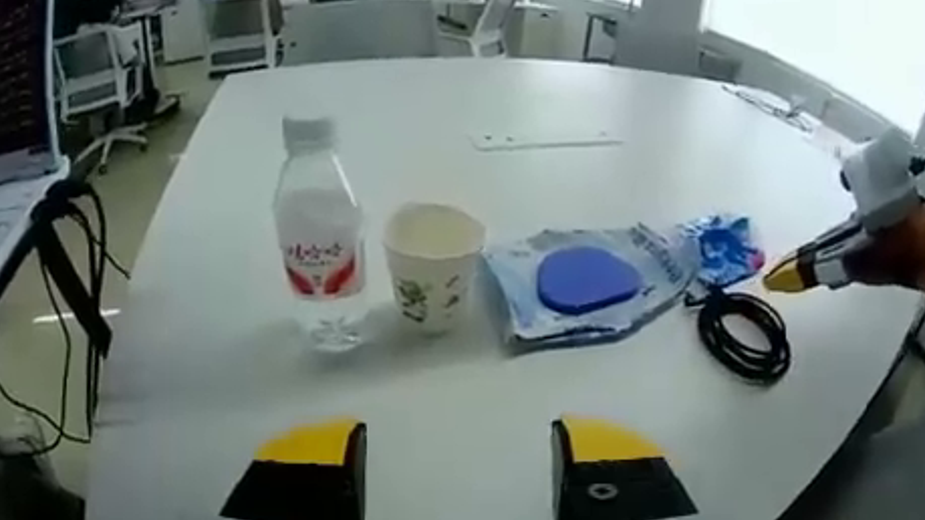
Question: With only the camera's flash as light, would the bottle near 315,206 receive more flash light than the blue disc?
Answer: yes

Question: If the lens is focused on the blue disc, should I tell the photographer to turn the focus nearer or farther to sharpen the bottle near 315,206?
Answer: nearer

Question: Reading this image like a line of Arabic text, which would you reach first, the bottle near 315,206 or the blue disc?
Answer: the blue disc

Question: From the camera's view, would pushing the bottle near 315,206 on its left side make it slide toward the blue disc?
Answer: yes

